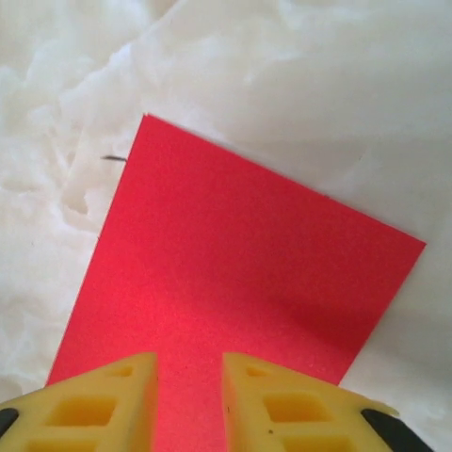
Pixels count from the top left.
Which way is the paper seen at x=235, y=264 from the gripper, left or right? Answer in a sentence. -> Relative to the end effector, the paper seen at x=235, y=264 falls on the right.
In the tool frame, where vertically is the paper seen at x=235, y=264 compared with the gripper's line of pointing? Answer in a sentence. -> In the wrist view, the vertical jog that puts the tool tip in line with the paper seen at x=235, y=264 is 1.1 cm up.
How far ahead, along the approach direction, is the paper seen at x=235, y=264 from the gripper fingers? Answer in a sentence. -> The forward distance from the fingertips along the gripper's pointing direction to the paper seen at x=235, y=264 is 3.4 cm.
